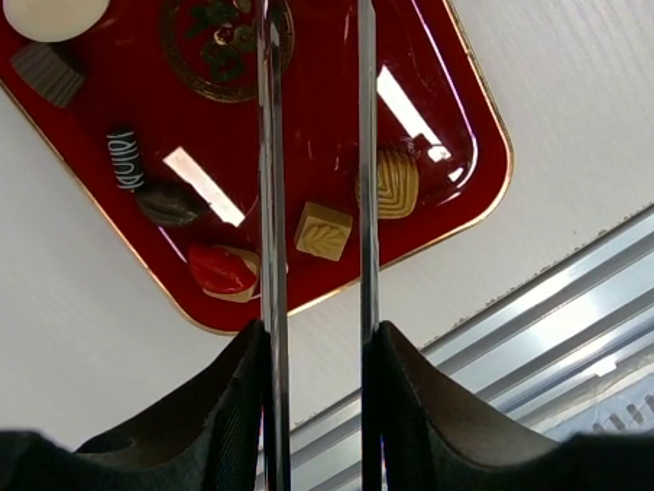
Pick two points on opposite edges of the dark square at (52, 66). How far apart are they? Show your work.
Physical size ~ 1.9 cm
Edges: (33, 88), (64, 54)
Size in pixels = sqrt((64 - 33)**2 + (88 - 54)**2) = 46 px
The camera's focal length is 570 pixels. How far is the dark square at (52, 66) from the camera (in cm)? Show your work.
Distance from the camera = focal length * physical size / size in pixels = 570 * 1.9 / 46 = 23.5 cm
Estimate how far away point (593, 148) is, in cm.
25.8
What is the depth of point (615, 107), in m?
0.25
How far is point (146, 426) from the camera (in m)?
0.08
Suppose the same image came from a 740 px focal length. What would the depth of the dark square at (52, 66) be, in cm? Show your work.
Distance from the camera = focal length * physical size / size in pixels = 740 * 1.9 / 46 = 30.6 cm
